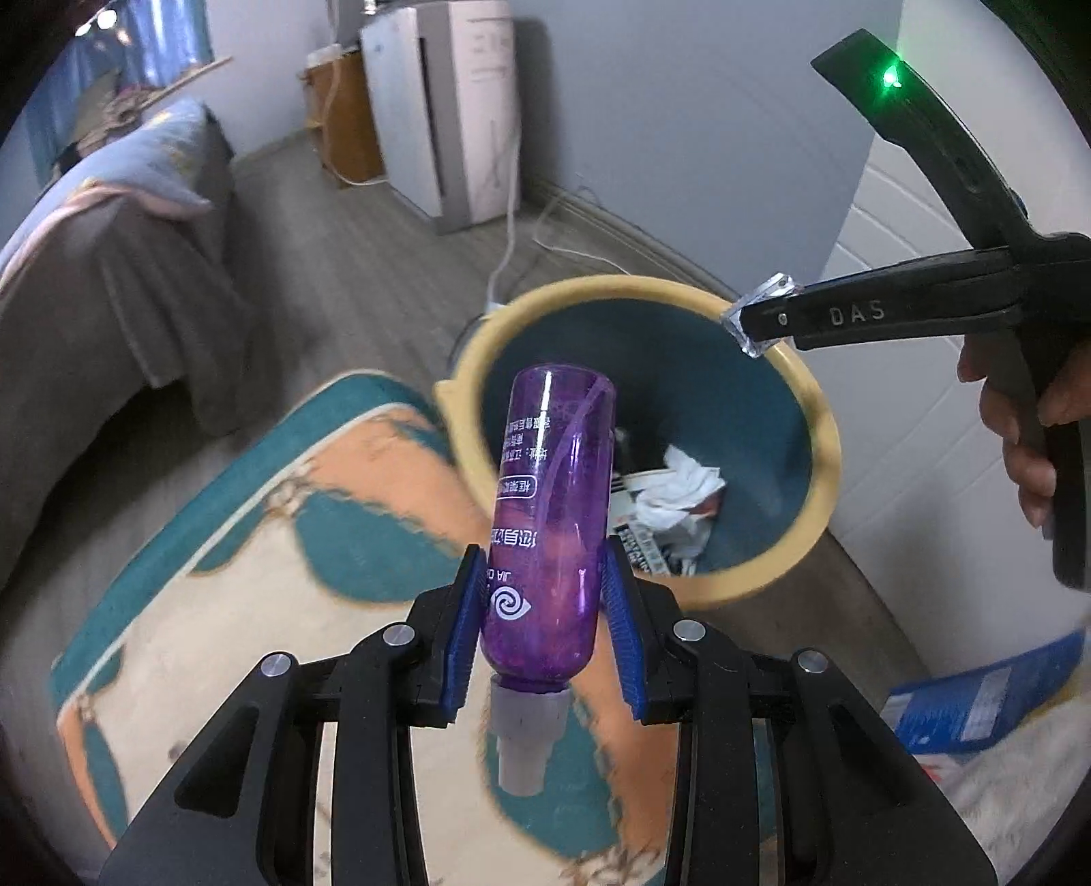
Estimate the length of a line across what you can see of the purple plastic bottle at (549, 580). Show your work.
Physical size: about 2.9 cm
Edges: (488, 574), (599, 585)
Apparent size = sqrt((599 - 488)^2 + (585 - 574)^2) = 112 px
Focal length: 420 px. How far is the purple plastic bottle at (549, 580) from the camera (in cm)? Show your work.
Distance from the camera = focal length * physical size / apparent size = 420 * 2.9 / 112 = 10.9 cm
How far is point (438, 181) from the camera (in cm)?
75.2
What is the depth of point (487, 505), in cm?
20.7
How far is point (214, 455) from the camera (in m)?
0.544
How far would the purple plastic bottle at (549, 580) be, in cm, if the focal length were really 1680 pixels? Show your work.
Distance from the camera = focal length * physical size / apparent size = 1680 * 2.9 / 112 = 43.5 cm
